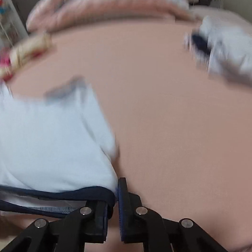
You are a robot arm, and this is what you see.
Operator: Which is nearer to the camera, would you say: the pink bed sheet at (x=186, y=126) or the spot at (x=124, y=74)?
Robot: the pink bed sheet at (x=186, y=126)
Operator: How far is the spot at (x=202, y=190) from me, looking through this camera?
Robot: 14.2cm
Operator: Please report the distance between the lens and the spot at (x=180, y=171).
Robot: 16.1cm
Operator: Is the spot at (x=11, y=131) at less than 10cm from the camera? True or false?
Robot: false
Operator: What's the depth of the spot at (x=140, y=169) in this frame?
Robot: 16.9cm
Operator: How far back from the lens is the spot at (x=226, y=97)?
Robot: 22.1cm
